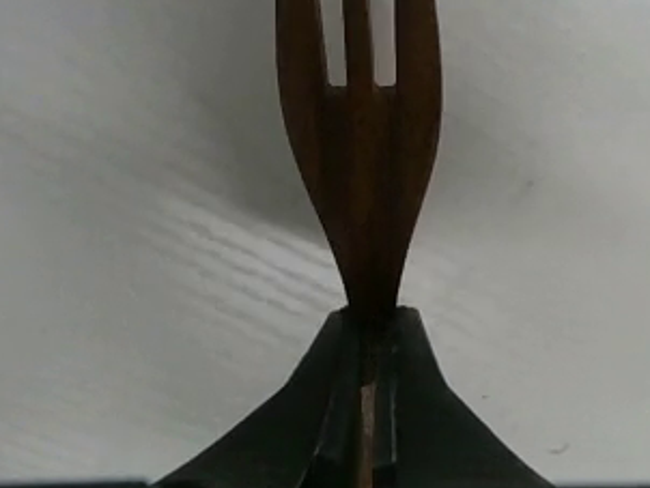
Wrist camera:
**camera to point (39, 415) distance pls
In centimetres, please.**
18.7

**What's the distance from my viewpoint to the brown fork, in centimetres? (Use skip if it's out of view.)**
13.4

